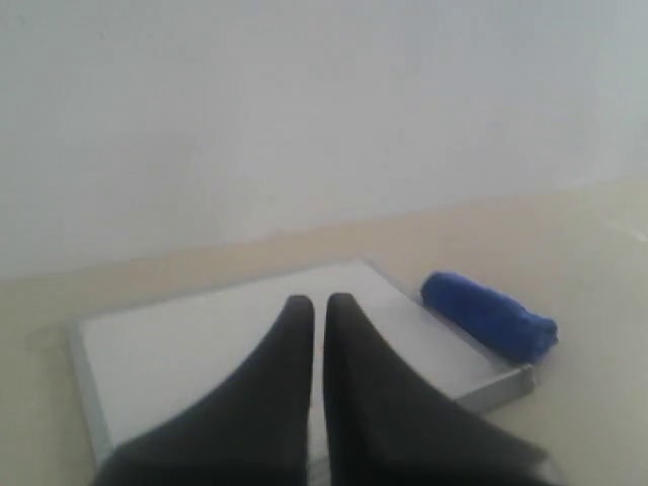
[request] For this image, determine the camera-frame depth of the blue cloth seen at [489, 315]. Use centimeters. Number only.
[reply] 57.5
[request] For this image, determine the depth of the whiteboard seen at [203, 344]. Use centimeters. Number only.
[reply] 54.3
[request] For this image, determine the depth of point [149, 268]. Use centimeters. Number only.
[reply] 68.7
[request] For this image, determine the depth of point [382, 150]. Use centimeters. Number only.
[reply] 81.1
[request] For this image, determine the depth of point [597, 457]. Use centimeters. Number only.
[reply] 43.8
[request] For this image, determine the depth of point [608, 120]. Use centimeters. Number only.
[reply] 105.5
